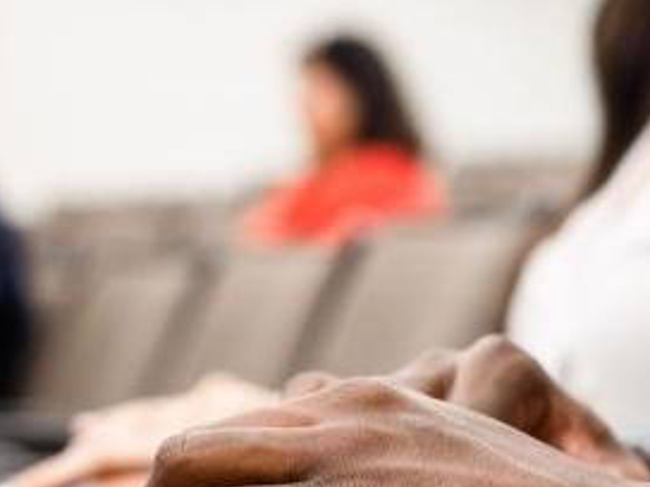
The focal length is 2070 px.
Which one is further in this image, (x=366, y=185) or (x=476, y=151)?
(x=476, y=151)

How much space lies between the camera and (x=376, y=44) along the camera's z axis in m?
5.31

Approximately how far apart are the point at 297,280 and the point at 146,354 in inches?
10.3

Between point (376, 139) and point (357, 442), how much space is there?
14.9 feet

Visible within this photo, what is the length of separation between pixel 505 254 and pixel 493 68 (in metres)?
9.31

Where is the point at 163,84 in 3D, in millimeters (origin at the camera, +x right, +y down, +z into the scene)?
(-782, -770, 10023)

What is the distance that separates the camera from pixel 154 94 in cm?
1001

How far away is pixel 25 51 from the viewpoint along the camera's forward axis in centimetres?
960

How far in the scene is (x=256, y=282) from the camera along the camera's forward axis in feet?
7.82

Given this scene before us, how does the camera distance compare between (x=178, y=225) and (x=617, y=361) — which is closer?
(x=617, y=361)

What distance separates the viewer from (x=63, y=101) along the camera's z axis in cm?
972

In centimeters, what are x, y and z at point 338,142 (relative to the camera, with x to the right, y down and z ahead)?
(3, -25, 514)

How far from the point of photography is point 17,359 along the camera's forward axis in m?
2.82

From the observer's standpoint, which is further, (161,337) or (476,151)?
(476,151)

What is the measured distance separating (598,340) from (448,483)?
60 cm

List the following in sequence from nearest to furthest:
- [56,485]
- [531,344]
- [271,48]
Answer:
[56,485] → [531,344] → [271,48]

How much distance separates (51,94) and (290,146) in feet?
4.59

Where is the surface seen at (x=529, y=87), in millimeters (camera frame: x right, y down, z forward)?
(1121, -859, 11355)

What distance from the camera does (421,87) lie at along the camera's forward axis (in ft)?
35.9

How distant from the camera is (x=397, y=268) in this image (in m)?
2.14

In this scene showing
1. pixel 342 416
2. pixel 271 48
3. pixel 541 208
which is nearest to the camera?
pixel 342 416

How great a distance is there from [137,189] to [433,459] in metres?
9.30

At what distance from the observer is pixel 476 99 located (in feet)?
36.6
